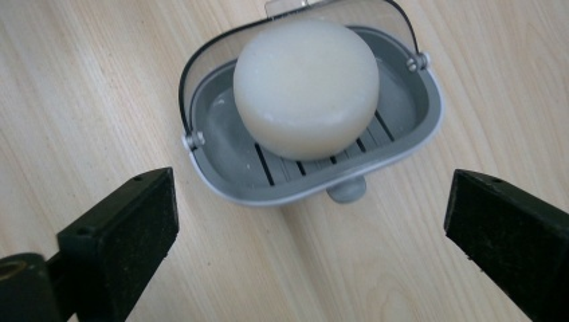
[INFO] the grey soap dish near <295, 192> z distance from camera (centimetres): 14.3
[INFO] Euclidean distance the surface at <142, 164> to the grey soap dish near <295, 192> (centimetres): 10.1
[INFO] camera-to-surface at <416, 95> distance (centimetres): 15.6
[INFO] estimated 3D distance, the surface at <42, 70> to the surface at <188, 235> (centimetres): 13.2
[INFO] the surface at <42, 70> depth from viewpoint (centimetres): 17.2
